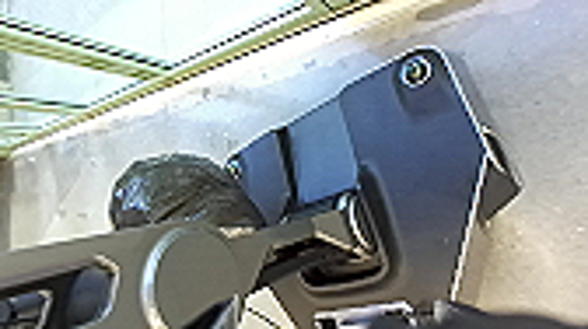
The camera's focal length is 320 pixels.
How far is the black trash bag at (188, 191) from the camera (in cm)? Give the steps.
Real size: about 21.6 cm
Edge pixels: (113, 193), (239, 190)
Size in pixels = sqrt((239 - 113)^2 + (193 - 190)^2) = 126 px
Distance = focal length * real size / size in pixels = 320 * 21.6 / 126 = 54.9 cm
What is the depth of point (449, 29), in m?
0.801
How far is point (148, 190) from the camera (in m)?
0.537
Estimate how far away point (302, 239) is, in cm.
48.4
